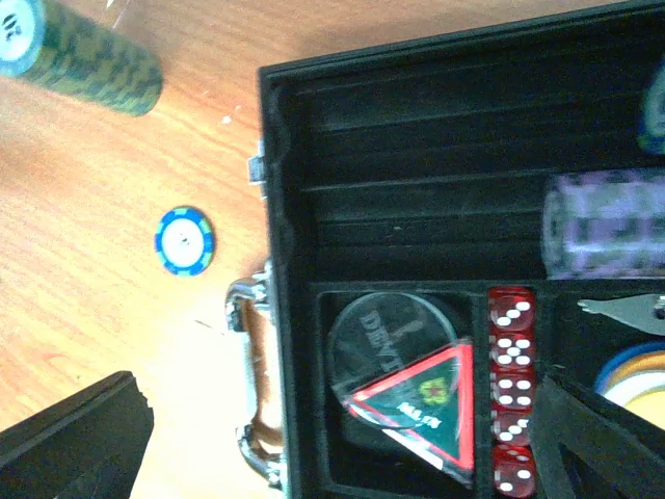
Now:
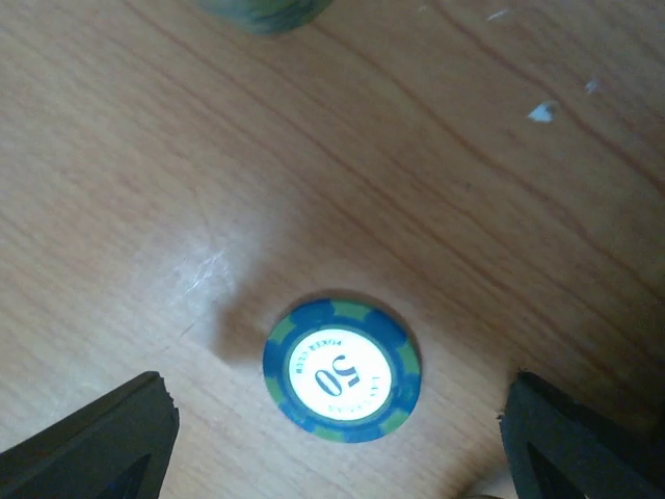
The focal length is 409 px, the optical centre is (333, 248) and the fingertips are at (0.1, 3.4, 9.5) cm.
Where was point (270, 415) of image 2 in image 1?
[162, 273]
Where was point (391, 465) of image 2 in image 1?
[211, 284]
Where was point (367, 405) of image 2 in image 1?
[194, 254]
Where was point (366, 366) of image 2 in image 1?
[190, 234]
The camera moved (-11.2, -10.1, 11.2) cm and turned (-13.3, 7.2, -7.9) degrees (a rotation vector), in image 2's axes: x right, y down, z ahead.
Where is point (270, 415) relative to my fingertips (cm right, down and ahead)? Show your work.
Match in image 1: (162, 273)
Lens distortion: small
Without the rotation = (162, 273) rotated by (13.3, -7.2, 7.9) degrees = (98, 146)
Shift in y = 146 - 415 = -269 px
Pixels from centre = 146 - 248 = -102 px
Depth = (focal length × move down - pixels from centre × move ahead) / shift = (409 × (-10.1) - (-102) × 11.2) / (-269) = (-4130.9 - (-1142.4)) / (-269) = -2988.5 / (-269) = 11.1 cm
Right of the camera = (x - centre x) × depth / focal length = (270 - 333) × 11.1 / 409 = -1.7 cm
Down from the camera = (y - centre y) × depth / focal length = (415 - 248) × 11.1 / 409 = 4.5 cm
Offset = (right, down, depth) - fingertips = (-1.7, 4.5, 11.1) - (0.1, 3.4, 9.5) = (-1.8, 1.1, 1.6) cm
Would the fingertips close on that exact spot? maybe
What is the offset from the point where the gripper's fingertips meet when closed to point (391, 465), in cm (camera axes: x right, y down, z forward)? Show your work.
Match in image 1: (211, 284)
Lens distortion: small
Without the rotation = (211, 284) rotated by (13.3, -7.2, 7.9) degrees = (153, 166)
Shift in y = 166 - 465 = -299 px
Pixels from centre = 166 - 248 = -82 px
Depth = (focal length × move down - pixels from centre × move ahead) / shift = (409 × (-10.1) - (-82) × 11.2) / (-299) = (-4130.9 - (-918.4)) / (-299) = -3212.5 / (-299) = 10.7 cm
Right of the camera = (x - centre x) × depth / focal length = (391 - 333) × 10.7 / 409 = 1.5 cm
Down from the camera = (y - centre y) × depth / focal length = (465 - 248) × 10.7 / 409 = 5.7 cm
Offset = (right, down, depth) - fingertips = (1.5, 5.7, 10.7) - (0.1, 3.4, 9.5) = (1.4, 2.3, 1.2) cm
Would the fingertips close on that exact spot? no
